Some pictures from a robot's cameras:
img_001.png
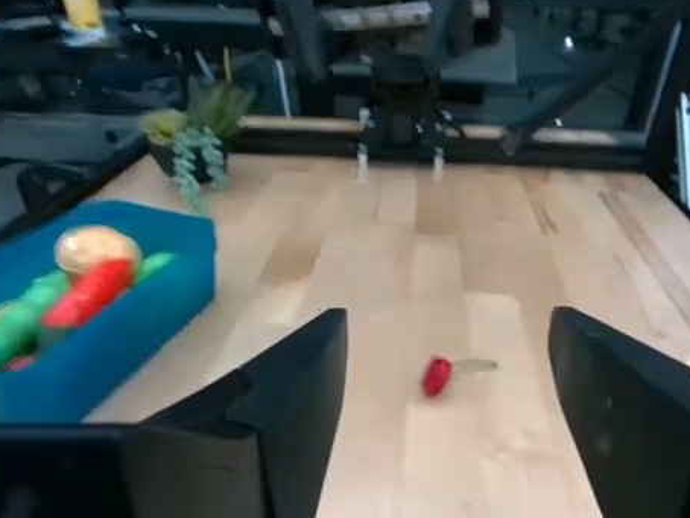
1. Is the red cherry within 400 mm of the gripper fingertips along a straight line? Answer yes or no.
yes
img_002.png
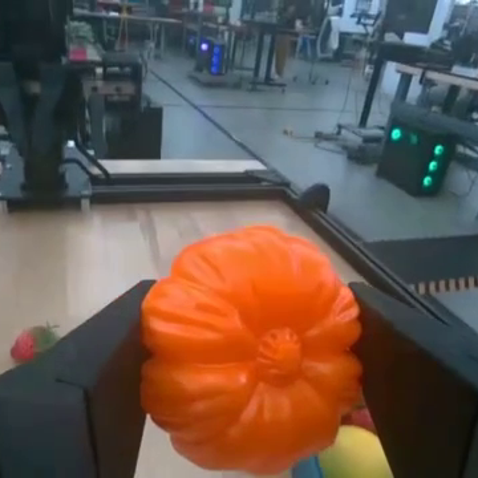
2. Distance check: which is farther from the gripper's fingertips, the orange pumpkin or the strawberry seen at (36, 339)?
strawberry
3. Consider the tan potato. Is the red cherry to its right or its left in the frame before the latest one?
right
